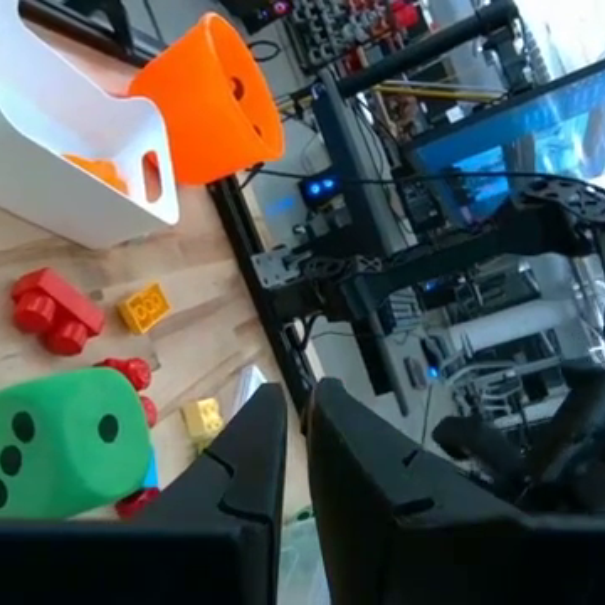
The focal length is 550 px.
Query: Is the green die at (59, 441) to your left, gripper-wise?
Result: yes
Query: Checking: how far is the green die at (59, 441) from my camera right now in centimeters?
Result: roughly 28.6 cm
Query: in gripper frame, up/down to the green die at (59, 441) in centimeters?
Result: down 10.9 cm
